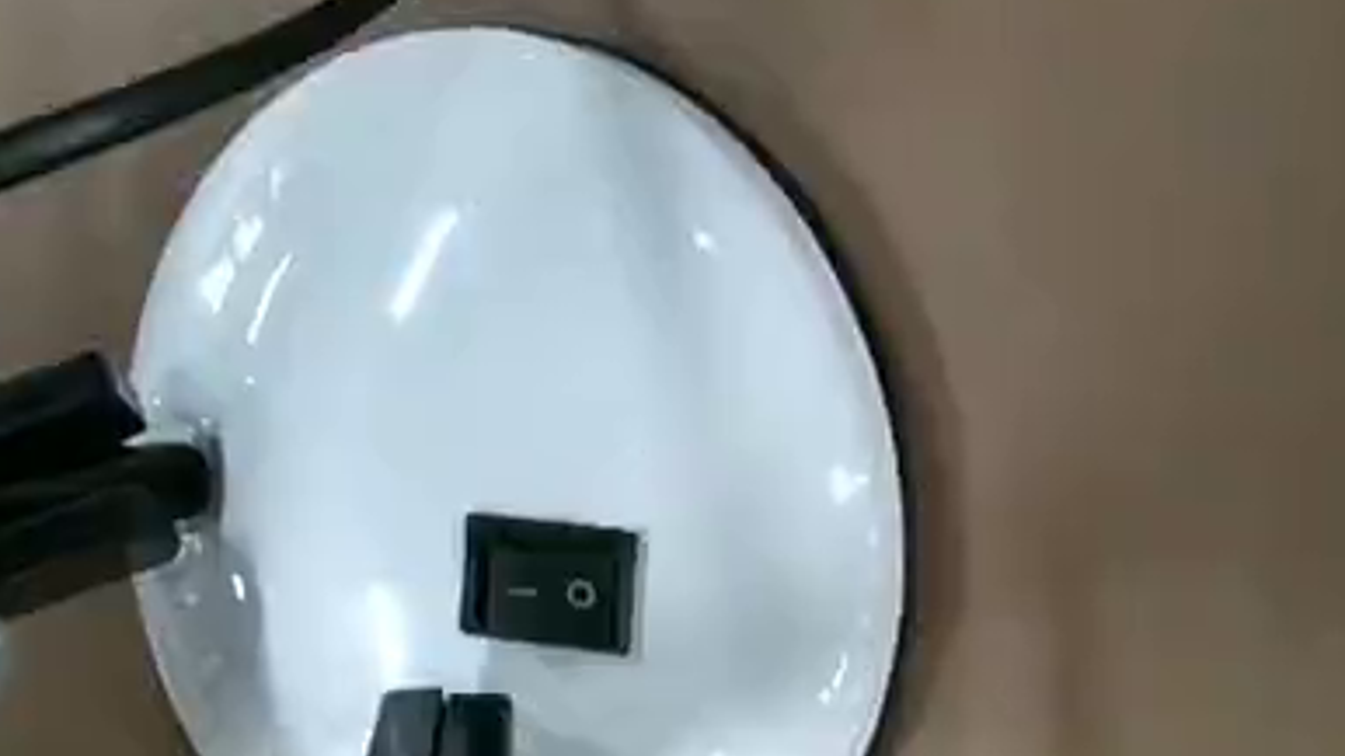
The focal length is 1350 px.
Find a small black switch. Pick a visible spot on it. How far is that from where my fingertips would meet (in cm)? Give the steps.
Where the fingertips would meet: at (456, 754), depth ≈ 15.6 cm
Small black switch: at (552, 583), depth ≈ 18.3 cm
Forward = object depth − fingertip depth = 18.3 − 15.6 = 2.7 cm
Right of the fingertips ≈ 1.1 cm
Down from the fingertips ≈ -1.4 cm
Distance = √(forward² + right² + down²) = √(2.7² + 1.1² + (-1.4)²) = 3.2 cm
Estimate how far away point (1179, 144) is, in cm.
14.8
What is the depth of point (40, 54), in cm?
26.5
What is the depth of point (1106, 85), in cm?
15.2
